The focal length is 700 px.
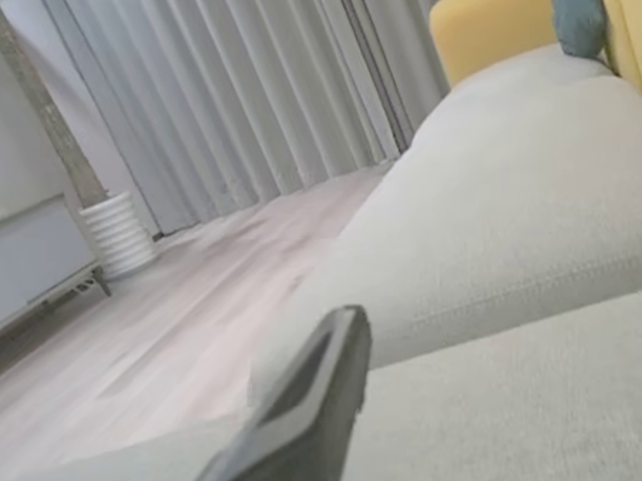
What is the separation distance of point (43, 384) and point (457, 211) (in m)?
1.967

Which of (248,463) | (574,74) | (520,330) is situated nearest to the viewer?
(248,463)

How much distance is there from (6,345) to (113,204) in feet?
2.537

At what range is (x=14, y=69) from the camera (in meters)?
3.648

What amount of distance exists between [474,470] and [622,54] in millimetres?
1558

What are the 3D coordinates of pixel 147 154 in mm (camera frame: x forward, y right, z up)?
(4374, -945, 483)

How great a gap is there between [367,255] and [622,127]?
0.445m

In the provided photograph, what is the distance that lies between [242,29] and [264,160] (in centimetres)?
70.1

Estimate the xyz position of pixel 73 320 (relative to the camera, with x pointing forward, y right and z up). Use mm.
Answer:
(3196, -981, -335)

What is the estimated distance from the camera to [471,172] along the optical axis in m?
1.013

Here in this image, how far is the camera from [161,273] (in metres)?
3.395

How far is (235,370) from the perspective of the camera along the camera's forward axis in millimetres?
1806

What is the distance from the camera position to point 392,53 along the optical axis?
149.25 inches

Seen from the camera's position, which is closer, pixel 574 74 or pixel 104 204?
pixel 574 74

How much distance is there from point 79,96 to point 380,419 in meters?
4.129

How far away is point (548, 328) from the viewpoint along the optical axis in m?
0.460

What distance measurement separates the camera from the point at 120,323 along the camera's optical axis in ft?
9.152

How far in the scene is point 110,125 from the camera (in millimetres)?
4376

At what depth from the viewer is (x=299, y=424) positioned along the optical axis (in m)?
0.084

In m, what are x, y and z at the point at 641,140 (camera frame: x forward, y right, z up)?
(0.888, 0.427, 0.139)

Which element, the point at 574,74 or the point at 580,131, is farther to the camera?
the point at 574,74

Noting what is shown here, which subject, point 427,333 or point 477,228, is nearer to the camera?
point 427,333

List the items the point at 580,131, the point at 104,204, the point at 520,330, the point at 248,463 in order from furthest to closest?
the point at 104,204 → the point at 580,131 → the point at 520,330 → the point at 248,463
